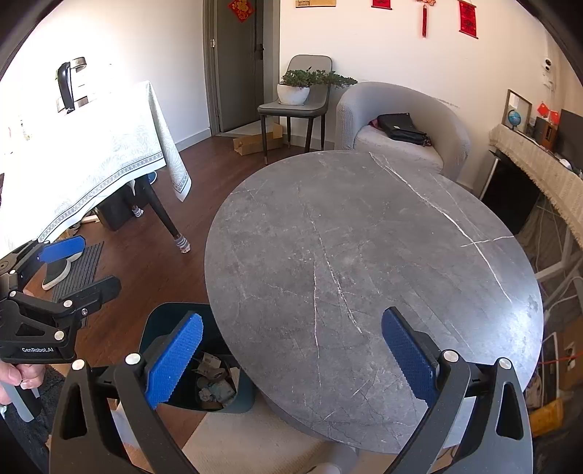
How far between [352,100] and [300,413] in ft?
3.883

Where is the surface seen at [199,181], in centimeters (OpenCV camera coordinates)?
(-62.3, -44.0, 138.6)

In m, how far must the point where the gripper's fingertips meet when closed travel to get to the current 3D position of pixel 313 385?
0.059

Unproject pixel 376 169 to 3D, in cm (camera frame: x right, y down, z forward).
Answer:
(15.2, -13.6, 36.3)

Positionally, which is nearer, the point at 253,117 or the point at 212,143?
the point at 212,143

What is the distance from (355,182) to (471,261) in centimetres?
20.3

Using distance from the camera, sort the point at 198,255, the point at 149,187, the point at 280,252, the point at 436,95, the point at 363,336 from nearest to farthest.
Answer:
the point at 363,336 → the point at 280,252 → the point at 149,187 → the point at 198,255 → the point at 436,95

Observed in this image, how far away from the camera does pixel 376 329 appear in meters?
0.159

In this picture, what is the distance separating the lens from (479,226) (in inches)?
10.19

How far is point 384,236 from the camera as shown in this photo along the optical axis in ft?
0.775

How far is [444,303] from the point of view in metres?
0.171

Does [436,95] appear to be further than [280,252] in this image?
Yes

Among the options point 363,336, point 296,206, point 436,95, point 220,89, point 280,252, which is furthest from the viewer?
point 220,89

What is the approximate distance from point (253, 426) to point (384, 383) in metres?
0.532

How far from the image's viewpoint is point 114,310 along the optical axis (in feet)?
2.229

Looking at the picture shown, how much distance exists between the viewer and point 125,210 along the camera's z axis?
1044 millimetres

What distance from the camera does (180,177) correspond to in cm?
64.3

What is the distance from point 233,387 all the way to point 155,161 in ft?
2.238

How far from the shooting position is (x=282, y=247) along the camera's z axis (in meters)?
0.222

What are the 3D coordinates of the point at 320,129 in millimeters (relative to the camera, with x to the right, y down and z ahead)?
(234, -934, 1619)

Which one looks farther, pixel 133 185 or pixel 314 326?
pixel 133 185

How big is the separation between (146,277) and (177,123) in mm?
1660

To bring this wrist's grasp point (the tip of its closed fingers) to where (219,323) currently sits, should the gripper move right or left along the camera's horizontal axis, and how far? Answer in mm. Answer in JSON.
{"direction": "left", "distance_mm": 57}

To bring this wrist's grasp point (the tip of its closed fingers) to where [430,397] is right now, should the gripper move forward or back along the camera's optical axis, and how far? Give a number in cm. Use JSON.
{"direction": "back", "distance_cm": 7.5}

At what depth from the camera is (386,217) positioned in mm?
261

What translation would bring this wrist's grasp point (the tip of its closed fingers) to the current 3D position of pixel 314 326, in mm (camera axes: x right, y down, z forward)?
(17, 25, 33)

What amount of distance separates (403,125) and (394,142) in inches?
10.00
